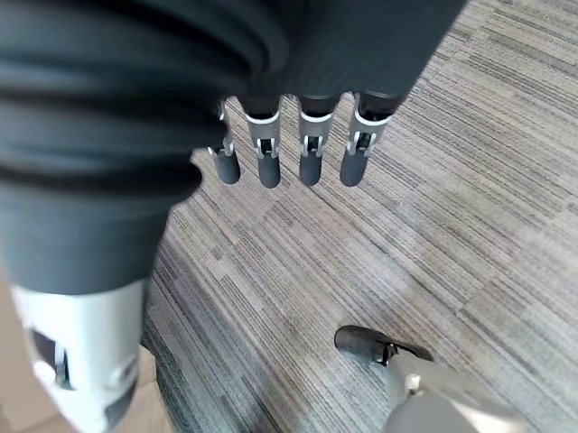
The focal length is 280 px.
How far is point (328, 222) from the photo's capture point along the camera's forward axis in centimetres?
63.8

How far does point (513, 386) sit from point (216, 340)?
1.872 ft

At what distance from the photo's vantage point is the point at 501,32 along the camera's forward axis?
59.5cm

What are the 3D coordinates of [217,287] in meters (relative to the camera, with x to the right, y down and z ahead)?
(-0.143, 0.141, 0.699)

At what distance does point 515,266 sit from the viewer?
1.649ft

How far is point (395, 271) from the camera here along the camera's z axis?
22.41 inches

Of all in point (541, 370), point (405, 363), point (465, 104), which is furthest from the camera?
point (465, 104)

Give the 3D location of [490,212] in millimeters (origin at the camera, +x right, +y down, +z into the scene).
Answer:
(401, -33, 533)

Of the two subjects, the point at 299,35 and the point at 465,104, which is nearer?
the point at 299,35

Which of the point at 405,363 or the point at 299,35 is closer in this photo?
the point at 299,35

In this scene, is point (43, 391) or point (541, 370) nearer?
point (43, 391)

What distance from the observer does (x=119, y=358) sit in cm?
8.0

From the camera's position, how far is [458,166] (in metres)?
0.569

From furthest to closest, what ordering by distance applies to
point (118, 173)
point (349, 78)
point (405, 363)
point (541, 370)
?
point (541, 370) → point (405, 363) → point (349, 78) → point (118, 173)

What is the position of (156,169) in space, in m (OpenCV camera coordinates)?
(-0.026, -0.013, 0.063)

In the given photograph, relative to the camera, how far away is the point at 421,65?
0.078 metres

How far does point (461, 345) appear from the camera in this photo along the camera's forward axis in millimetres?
507

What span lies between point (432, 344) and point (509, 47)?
62.3cm

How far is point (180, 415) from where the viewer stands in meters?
0.662

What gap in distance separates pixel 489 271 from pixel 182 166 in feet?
2.004

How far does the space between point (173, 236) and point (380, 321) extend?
55.4 centimetres

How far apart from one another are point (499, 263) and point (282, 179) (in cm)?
46.8
